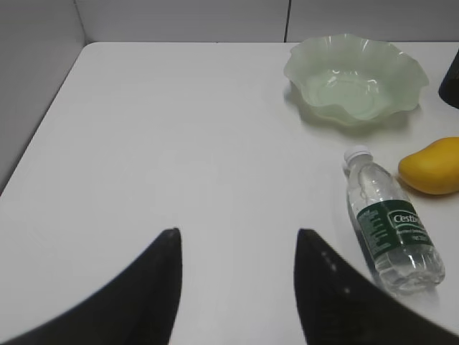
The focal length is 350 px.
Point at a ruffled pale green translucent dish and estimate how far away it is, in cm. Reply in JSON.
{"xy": [353, 79], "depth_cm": 60.7}
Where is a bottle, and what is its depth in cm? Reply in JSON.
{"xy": [409, 264], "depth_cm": 33.1}
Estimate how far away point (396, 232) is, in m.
0.35
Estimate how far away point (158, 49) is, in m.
0.68
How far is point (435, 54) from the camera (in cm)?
67.1
